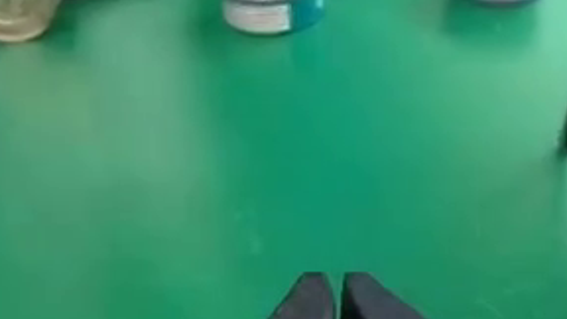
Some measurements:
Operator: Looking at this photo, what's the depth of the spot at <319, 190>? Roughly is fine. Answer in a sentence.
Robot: In camera coordinates, the spot at <319, 190> has a depth of 38 centimetres.
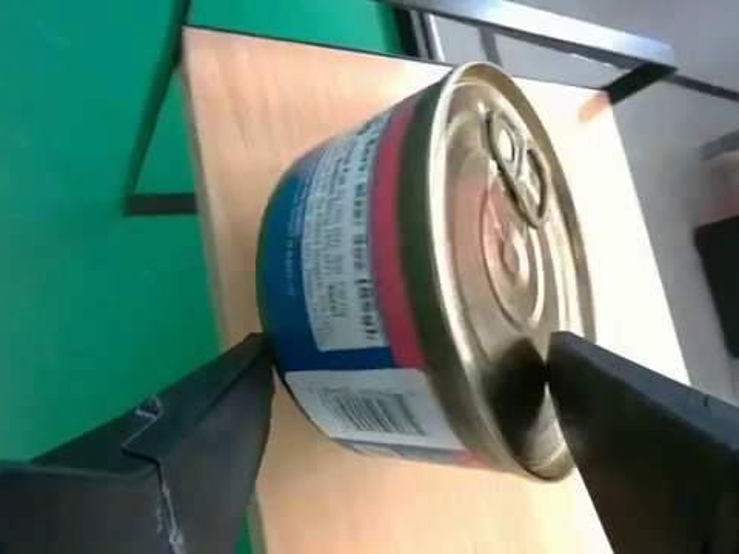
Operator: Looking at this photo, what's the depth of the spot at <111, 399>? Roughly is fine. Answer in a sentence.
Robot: In camera coordinates, the spot at <111, 399> has a depth of 24 centimetres.
